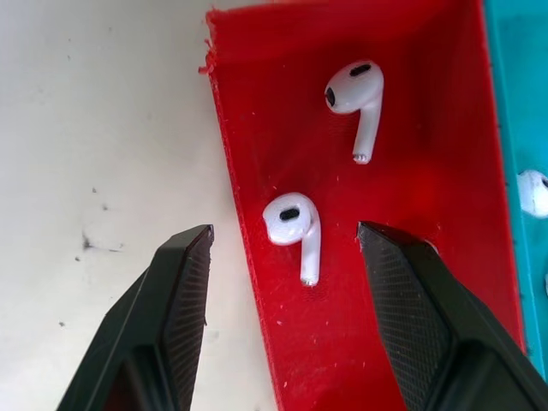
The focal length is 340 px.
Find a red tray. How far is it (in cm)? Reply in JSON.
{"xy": [428, 222], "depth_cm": 14.3}
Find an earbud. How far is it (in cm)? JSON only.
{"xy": [294, 223], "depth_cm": 12.0}
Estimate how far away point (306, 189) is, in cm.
13.7
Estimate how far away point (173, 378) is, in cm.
6.4
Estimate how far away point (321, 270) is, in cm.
14.0
